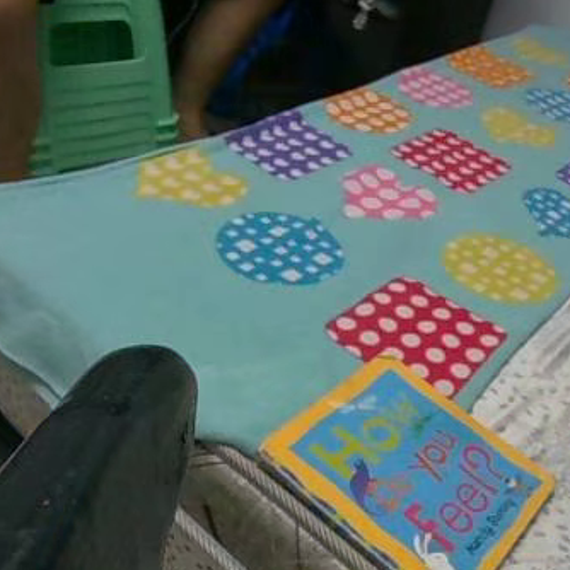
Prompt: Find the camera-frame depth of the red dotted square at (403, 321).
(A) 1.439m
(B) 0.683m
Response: B

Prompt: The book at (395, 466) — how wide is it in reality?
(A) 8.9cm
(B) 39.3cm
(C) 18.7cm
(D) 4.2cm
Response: C

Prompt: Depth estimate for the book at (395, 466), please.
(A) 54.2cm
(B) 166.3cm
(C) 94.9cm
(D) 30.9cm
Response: A

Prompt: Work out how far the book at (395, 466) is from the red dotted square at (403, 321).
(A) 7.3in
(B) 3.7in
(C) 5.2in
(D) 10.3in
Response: A

